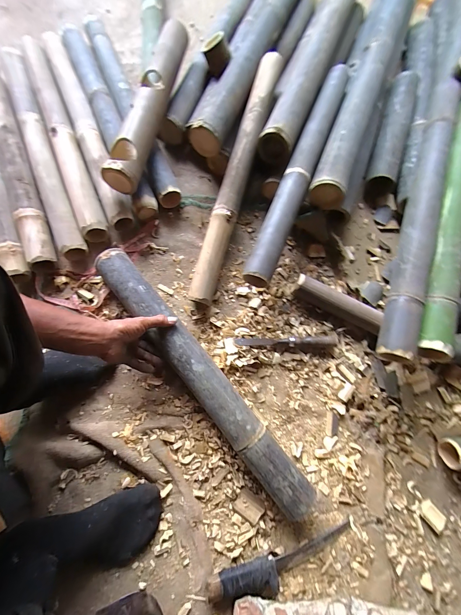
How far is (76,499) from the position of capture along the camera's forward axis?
479 mm

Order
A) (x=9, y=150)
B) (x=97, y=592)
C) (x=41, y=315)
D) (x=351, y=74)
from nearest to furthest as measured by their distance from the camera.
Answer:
(x=41, y=315) < (x=97, y=592) < (x=9, y=150) < (x=351, y=74)

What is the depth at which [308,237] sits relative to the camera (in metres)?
0.677

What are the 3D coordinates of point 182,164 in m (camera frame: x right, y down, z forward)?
(-0.130, -0.387, 0.696)

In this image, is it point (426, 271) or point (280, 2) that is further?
point (280, 2)

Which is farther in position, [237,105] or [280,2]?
[280,2]

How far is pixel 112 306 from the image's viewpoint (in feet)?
1.869

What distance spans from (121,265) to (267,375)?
39.2cm

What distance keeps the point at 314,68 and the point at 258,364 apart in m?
0.721

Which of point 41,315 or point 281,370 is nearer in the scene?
point 41,315

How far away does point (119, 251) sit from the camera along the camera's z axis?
55.5 centimetres

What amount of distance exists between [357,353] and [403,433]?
7.52 inches

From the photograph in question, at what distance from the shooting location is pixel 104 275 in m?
0.538

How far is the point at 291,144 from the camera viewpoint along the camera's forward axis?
590 millimetres

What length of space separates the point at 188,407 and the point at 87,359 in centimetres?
22.8

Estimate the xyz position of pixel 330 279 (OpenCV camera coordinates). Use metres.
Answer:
(0.249, -0.069, 0.640)

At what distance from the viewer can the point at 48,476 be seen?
462 mm

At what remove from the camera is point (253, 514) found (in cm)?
49.4

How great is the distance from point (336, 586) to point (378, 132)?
1.037 metres

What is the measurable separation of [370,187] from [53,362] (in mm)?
856

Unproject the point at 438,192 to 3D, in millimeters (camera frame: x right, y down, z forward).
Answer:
(454, -251, 564)

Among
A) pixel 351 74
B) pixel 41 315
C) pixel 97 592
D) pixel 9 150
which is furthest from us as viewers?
pixel 351 74

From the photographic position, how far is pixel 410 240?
20.80 inches
